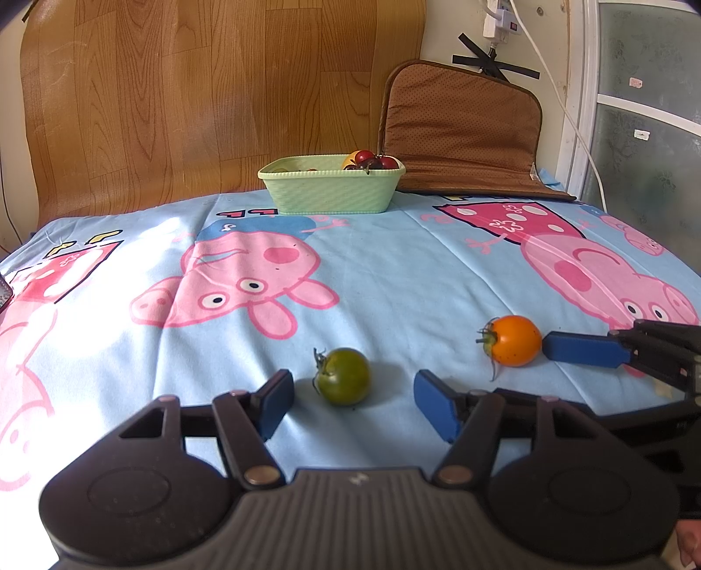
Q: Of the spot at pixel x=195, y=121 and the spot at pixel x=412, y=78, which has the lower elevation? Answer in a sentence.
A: The spot at pixel x=195, y=121 is lower.
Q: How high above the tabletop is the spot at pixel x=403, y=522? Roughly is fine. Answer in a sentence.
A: Its height is 7 centimetres.
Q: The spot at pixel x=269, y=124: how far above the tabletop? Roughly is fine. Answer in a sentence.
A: It's 9 centimetres up.
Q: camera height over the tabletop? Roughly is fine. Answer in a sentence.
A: The camera is at 13 centimetres.
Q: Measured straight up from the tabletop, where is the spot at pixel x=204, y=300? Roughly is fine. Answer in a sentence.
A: Its height is 0 centimetres.
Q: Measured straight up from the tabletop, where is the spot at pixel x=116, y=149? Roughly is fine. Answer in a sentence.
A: It's 10 centimetres up.
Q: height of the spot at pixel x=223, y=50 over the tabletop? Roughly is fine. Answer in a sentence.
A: Its height is 23 centimetres.
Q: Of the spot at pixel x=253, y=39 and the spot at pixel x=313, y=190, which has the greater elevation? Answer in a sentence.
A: The spot at pixel x=253, y=39 is higher.
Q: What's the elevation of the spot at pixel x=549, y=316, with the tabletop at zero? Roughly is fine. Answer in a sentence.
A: It's 0 centimetres up.
